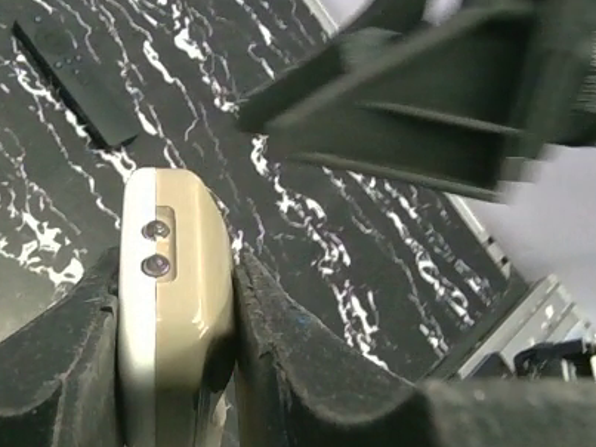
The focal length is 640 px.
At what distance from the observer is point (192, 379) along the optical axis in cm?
11.1

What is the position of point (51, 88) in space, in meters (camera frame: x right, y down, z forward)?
(-0.218, -0.120, 0.535)

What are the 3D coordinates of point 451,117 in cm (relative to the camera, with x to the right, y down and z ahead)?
(5.1, -3.6, 22.5)

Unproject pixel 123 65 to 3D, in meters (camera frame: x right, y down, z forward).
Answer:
(-0.170, -0.154, 0.600)

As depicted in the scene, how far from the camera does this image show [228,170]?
62.0cm

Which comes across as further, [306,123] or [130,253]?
[306,123]

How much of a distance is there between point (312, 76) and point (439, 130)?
0.065 metres

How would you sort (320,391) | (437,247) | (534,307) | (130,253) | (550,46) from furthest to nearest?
1. (534,307)
2. (437,247)
3. (550,46)
4. (130,253)
5. (320,391)

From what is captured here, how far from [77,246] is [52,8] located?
0.251m

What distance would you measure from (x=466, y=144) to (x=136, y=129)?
15.71 inches

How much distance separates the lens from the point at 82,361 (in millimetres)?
83

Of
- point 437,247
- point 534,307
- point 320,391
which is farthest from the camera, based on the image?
point 534,307

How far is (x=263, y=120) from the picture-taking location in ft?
0.880

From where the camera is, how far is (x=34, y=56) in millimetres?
538

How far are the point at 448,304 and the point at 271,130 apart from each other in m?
0.554

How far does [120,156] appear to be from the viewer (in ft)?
1.803

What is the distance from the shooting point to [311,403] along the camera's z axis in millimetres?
67

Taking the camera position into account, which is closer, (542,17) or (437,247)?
(542,17)

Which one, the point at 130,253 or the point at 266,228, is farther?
the point at 266,228

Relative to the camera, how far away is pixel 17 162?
483 mm

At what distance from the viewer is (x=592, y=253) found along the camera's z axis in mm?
830

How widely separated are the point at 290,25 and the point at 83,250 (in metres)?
0.441

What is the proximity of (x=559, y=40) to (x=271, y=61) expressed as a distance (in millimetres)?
556
